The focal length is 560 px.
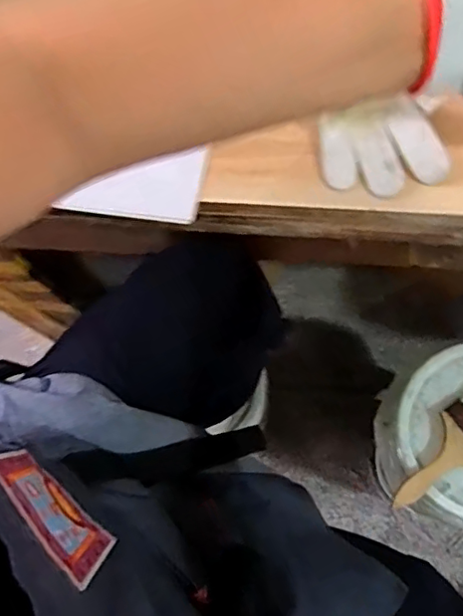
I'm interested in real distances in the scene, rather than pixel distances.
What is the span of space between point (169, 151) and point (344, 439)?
958 millimetres

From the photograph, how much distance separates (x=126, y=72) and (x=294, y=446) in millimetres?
996

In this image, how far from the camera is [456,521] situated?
2.207ft

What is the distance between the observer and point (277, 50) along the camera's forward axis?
11.52 inches

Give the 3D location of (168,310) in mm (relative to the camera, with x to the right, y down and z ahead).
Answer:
(-64, 7, 667)

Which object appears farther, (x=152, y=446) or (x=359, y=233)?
(x=152, y=446)

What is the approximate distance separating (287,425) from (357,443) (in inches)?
6.20

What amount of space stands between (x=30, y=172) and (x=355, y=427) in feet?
3.30

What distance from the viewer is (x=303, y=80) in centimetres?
30.4

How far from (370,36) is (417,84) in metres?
0.04

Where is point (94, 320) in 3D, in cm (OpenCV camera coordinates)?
(-13.6, 1.8, 62.9)

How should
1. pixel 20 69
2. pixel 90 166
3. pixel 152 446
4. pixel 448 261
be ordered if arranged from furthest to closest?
pixel 448 261, pixel 152 446, pixel 90 166, pixel 20 69

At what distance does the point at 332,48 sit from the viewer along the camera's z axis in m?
0.30

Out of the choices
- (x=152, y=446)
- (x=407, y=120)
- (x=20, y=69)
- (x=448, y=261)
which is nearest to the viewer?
(x=20, y=69)

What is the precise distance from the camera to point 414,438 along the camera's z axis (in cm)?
70.9

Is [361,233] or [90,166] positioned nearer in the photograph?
[90,166]

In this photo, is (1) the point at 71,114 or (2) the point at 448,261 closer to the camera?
(1) the point at 71,114

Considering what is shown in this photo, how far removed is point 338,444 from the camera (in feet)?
3.82

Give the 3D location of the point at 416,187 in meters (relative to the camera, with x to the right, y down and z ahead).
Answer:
(0.148, -0.094, 0.436)

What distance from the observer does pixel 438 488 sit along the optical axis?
26.77 inches

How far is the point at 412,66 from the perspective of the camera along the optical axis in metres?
0.30

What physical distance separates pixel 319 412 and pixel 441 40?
3.217ft

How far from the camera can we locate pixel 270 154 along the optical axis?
1.553 feet
